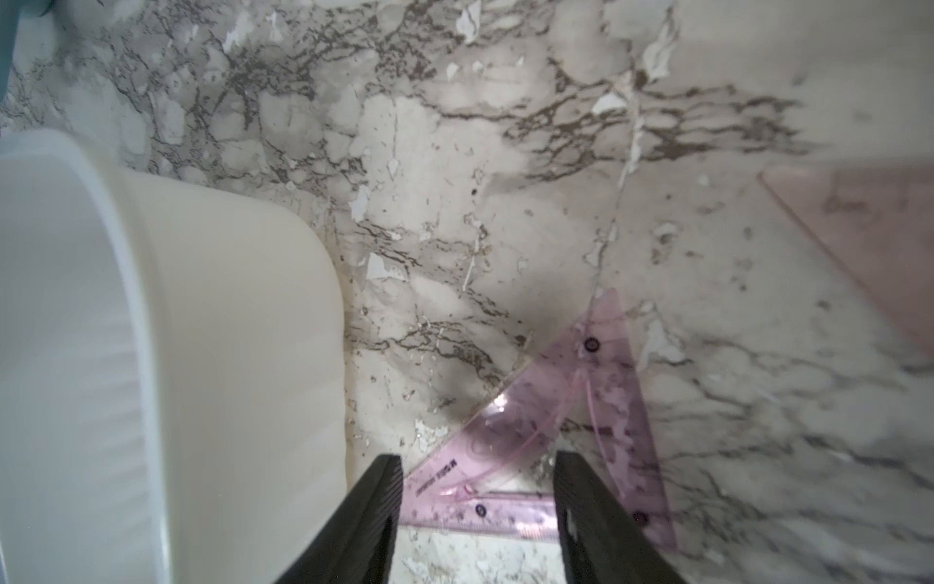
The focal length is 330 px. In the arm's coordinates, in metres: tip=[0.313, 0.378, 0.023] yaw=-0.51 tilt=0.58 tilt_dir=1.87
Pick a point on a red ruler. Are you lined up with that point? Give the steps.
Red ruler: at (585, 368)
Where the gripper would land: (490, 450)
Error right in the picture ≈ 0.029 m
Error up in the picture ≈ 0.030 m
Picture right, in the arm's axes = (cos(yaw), sin(yaw)) = (cos(-0.51), sin(-0.51)) = (0.873, -0.488)
Picture up, in the arm's axes = (-sin(yaw), cos(yaw)) = (0.488, 0.873)
Move = error right · picture right + error up · picture up = 0.029 · (0.873, -0.488) + 0.030 · (0.488, 0.873) = (0.040, 0.012) m
Goal = tip + move = (0.313, 0.378) + (0.040, 0.012) = (0.353, 0.390) m
Distance to move = √(0.040² + 0.012²) = 0.042 m
Lined up (within 0.02 m)? 0.042 ≥ 0.02, so no
